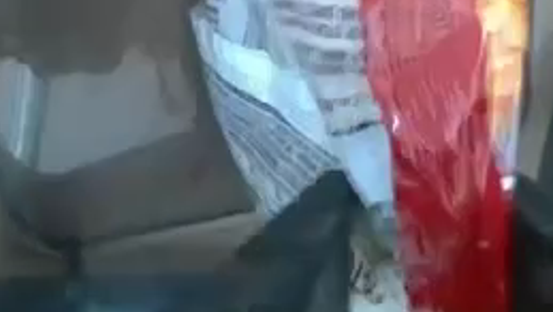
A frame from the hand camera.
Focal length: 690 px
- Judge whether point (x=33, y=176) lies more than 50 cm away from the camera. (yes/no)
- No.
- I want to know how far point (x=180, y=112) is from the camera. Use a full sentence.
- Seen from the camera, point (x=180, y=112) lies at a depth of 21.3 cm.
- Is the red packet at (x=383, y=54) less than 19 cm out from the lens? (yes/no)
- Yes.
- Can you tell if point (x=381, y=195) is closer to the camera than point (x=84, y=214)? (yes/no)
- Yes.
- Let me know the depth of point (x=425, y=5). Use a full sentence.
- Looking through the camera, point (x=425, y=5) is about 7.9 cm away.
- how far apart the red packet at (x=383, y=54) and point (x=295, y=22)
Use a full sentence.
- The vector from the red packet at (x=383, y=54) to point (x=295, y=22) has a length of 2.1 cm.
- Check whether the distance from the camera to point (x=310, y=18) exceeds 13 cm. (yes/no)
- No.
